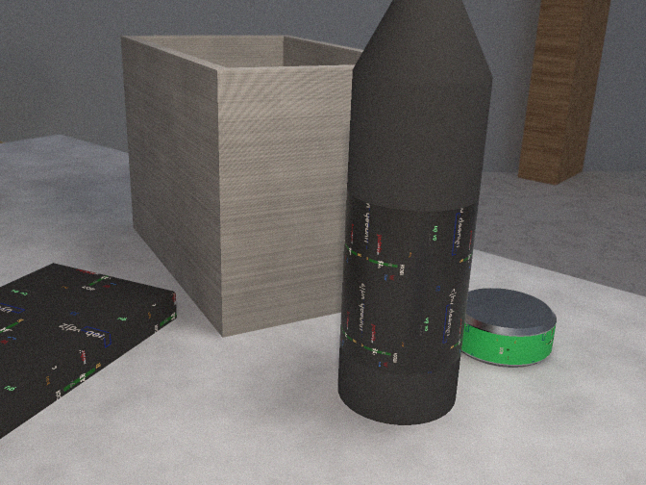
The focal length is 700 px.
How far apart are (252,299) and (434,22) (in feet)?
0.937

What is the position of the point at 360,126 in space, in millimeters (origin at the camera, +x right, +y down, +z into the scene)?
(23, -72, 432)

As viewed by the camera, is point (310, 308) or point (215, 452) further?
point (310, 308)

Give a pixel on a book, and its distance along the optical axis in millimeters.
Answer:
(24,347), 514 millimeters

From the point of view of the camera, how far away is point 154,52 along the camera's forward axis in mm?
653

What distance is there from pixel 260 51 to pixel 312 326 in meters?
0.372

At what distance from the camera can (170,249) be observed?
2.296ft

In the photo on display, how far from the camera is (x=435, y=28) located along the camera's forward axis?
0.404 metres

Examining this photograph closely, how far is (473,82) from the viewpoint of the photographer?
0.408 m

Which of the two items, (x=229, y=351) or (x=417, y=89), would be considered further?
(x=229, y=351)

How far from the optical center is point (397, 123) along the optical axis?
16.22 inches

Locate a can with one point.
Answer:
(508, 328)

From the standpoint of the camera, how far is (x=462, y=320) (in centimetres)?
48.0

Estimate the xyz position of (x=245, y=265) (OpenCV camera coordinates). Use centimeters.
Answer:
(-6.4, 1.9, 57.8)

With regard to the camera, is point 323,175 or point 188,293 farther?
point 188,293

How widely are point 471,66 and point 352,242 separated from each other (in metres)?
0.133

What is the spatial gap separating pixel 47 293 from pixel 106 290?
48 mm

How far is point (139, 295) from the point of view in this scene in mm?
602

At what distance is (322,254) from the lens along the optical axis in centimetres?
61.1
